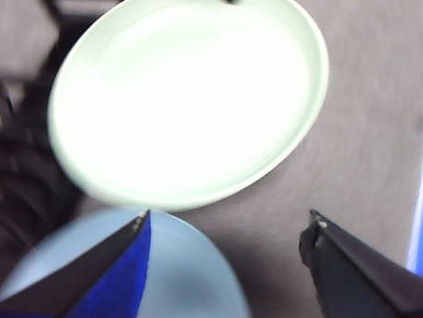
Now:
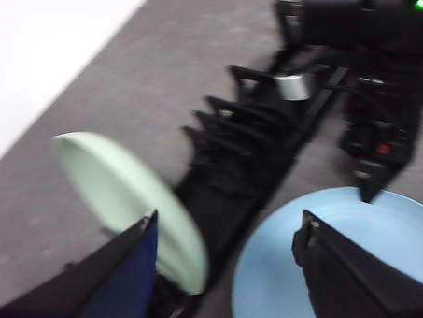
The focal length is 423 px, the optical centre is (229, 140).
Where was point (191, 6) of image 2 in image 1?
out of view
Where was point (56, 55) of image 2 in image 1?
out of view
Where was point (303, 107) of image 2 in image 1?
hidden
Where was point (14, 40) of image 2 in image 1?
out of view
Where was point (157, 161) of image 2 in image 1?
out of view
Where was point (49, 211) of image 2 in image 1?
out of view
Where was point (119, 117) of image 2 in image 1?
out of view
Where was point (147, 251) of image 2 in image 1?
on the gripper
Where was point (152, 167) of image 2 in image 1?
out of view
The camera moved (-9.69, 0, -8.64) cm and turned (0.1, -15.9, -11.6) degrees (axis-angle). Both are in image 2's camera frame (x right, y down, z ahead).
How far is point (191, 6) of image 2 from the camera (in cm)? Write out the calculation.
In image 1: out of view, so can't triangulate
Depth ~ 77.4 cm
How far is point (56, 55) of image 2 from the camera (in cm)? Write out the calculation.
In image 1: out of view, so can't triangulate
Depth ~ 78.2 cm
